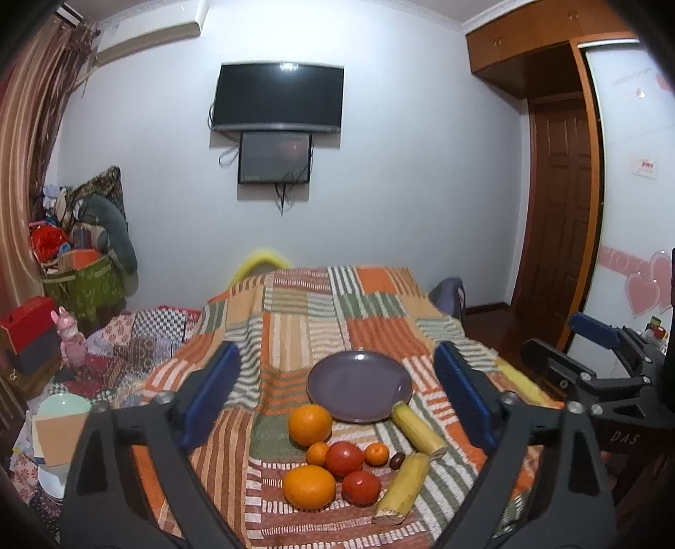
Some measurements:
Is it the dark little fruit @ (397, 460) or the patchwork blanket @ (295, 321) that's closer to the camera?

the dark little fruit

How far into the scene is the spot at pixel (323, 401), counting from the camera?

16.0 inches

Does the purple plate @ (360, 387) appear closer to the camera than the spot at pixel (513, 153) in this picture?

yep

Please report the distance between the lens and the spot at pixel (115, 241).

43.0 inches

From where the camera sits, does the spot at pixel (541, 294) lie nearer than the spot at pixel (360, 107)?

nope

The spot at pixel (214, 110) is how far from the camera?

43.7 inches

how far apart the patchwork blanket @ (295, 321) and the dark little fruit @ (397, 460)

17.0 inches

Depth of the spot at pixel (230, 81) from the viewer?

42.2 inches

